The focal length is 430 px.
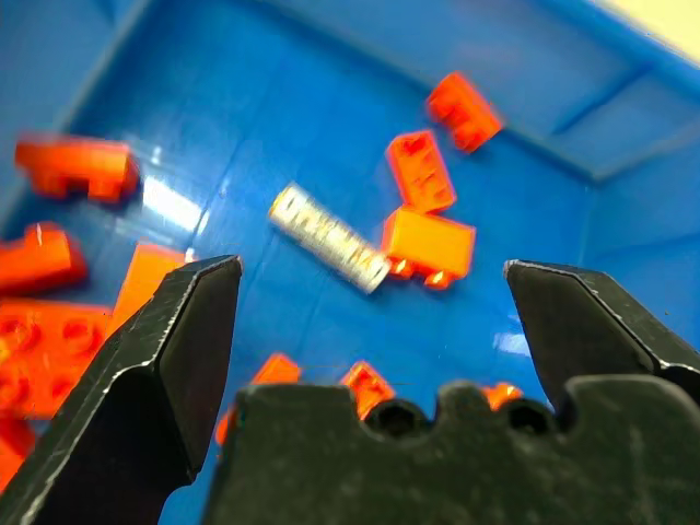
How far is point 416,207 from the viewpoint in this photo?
17.2 cm

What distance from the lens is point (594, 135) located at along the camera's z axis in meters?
0.187

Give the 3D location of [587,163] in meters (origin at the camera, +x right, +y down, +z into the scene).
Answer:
(0.115, -0.046, 0.203)

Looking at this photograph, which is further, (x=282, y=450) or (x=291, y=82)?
(x=291, y=82)

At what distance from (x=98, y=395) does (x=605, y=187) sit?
0.222m

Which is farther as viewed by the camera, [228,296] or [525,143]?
[525,143]

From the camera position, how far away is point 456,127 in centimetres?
19.1

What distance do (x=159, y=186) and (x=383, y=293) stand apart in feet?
0.308

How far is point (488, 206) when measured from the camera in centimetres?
19.5

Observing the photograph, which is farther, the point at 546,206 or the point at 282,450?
the point at 546,206

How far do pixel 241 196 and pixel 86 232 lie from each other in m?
0.054

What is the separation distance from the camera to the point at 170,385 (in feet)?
0.200

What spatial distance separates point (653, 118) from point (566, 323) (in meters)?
0.140

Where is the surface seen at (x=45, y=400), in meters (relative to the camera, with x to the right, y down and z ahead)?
(-0.083, 0.039, 0.119)

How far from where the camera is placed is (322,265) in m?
0.169

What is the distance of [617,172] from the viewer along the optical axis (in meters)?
0.198

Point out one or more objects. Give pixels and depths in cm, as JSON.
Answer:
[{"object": "battery", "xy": [327, 237], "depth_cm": 15.9}]

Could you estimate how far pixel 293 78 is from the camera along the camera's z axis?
0.183 metres
